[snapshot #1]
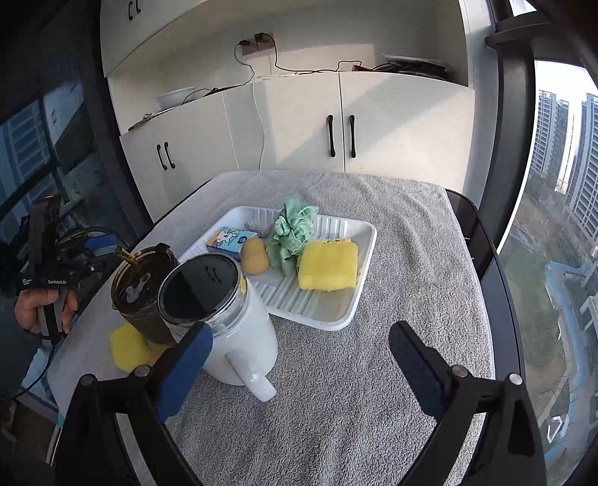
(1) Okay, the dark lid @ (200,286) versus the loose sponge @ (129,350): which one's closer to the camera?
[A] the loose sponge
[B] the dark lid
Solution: B
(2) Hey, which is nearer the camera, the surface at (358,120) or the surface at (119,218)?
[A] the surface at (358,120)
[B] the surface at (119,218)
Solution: A
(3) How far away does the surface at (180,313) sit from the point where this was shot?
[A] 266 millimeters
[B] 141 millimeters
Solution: B
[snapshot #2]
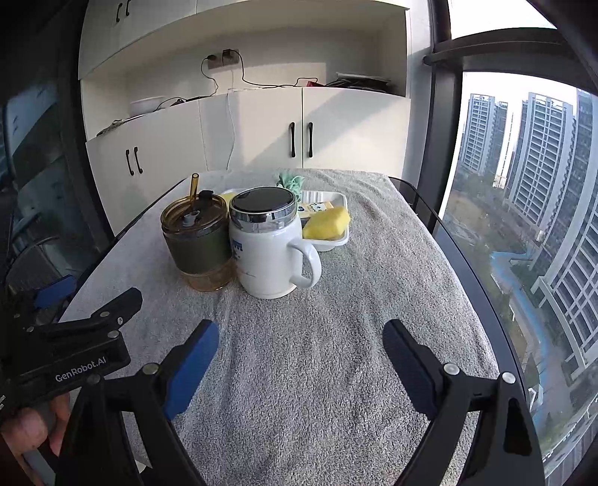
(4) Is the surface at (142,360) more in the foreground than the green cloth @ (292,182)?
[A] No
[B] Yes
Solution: B
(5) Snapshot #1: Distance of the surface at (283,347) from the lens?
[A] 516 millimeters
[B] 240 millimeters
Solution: B
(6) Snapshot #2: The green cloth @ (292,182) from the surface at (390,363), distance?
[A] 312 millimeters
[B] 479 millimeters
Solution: A
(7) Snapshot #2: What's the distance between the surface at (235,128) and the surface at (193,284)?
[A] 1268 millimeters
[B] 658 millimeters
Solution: B
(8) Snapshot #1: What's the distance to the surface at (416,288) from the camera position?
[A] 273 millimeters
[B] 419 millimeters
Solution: A
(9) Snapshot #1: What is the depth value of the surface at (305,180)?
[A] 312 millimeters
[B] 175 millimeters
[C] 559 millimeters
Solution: C
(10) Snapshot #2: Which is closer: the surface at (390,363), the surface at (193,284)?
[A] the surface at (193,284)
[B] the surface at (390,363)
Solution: B
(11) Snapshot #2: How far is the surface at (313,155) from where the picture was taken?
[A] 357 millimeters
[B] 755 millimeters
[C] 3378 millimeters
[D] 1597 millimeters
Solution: B
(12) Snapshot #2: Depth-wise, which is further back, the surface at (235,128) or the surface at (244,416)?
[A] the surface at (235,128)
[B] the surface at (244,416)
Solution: A
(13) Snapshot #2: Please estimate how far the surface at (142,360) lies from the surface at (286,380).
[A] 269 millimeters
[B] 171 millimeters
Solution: B
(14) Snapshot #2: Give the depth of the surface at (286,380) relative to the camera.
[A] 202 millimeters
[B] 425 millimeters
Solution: A
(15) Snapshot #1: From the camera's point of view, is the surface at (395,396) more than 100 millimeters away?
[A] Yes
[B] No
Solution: A
